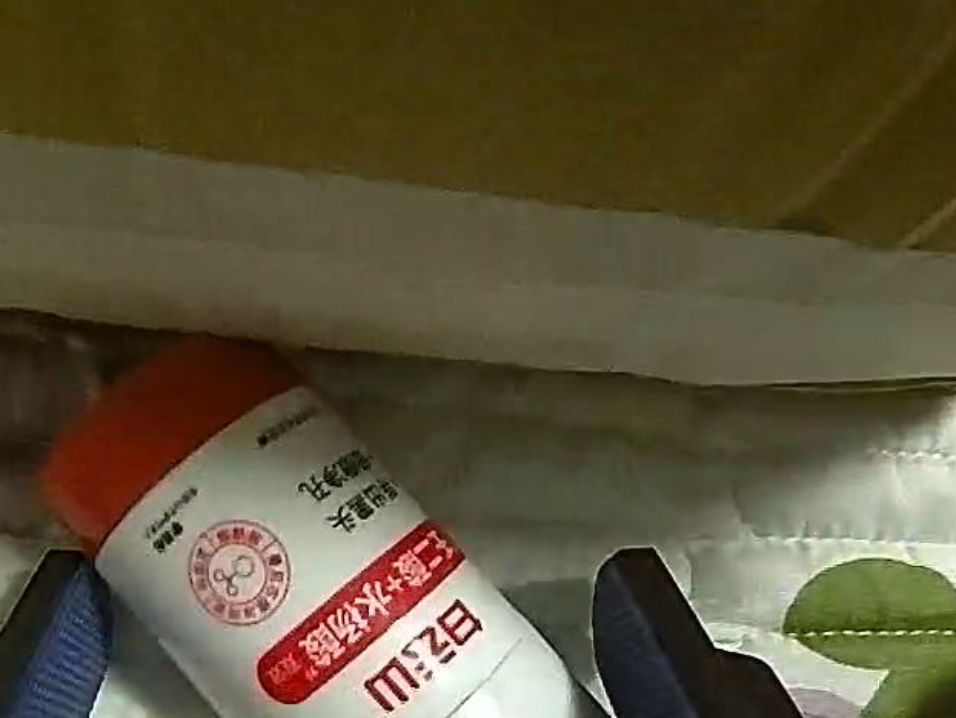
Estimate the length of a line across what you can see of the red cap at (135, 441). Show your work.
Actual span ≈ 3.2 cm
Endpoints: (52, 509), (255, 345)
Span in the image = sqrt((255 - 52)^2 + (509 - 345)^2) = 261 px
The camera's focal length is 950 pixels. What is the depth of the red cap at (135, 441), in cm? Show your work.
Depth = focal length * actual span / span in the image = 950 * 3.2 / 261 = 11.6 cm
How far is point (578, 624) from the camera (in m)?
0.117
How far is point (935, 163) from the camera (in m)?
0.060
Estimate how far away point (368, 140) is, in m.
0.066
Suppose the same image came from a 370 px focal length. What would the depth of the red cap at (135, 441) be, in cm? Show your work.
Depth = focal length * actual span / span in the image = 370 * 3.2 / 261 = 4.5 cm
